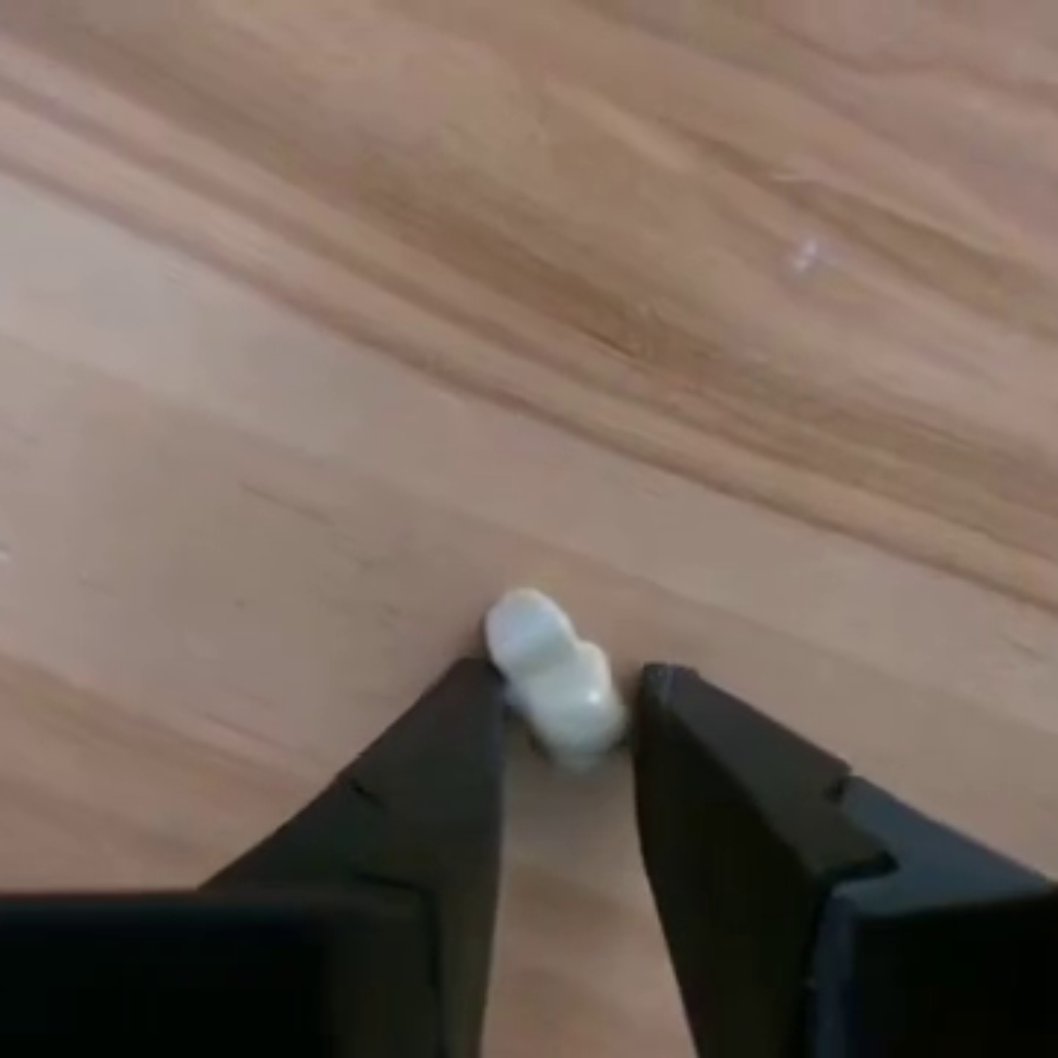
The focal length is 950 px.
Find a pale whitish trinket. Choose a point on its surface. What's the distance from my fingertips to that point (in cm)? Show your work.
Where the fingertips would meet: at (580, 689), depth ≈ 10.9 cm
Pale whitish trinket: at (565, 700), depth ≈ 10.3 cm
Ahead = object depth − fingertip depth = 10.3 − 10.9 = -0.6 cm
Right of the fingertips ≈ -0.2 cm
Down from the fingertips ≈ 0.0 cm
Straight-line distance = √(ahead² + right² + down²) = √((-0.6)² + (-0.2)² + 0.0²) = 0.6 cm
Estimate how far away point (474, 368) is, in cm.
9.8
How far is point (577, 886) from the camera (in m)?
0.11
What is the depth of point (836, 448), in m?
0.10
